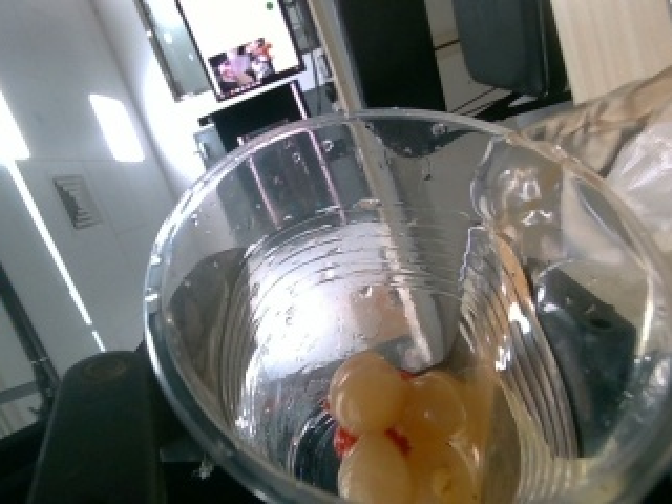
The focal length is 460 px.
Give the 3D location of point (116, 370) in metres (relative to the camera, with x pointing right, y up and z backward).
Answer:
(-0.034, -0.018, -0.069)

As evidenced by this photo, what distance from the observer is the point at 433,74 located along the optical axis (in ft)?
2.915

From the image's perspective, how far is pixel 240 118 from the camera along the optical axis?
178.5cm

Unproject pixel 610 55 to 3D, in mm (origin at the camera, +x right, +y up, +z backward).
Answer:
(199, 143, -334)

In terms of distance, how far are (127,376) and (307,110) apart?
179.8 centimetres

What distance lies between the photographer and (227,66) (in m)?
1.701

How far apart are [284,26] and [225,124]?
1.428ft

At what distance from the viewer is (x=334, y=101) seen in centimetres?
157.5

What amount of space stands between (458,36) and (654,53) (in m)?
1.013

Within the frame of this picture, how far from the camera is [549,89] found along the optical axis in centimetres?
89.9

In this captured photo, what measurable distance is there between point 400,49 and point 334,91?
71.6 cm

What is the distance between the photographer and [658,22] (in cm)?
28.4

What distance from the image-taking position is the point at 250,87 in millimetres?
1725

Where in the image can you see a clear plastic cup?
[421, 305]

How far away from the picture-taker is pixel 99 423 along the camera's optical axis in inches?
2.38
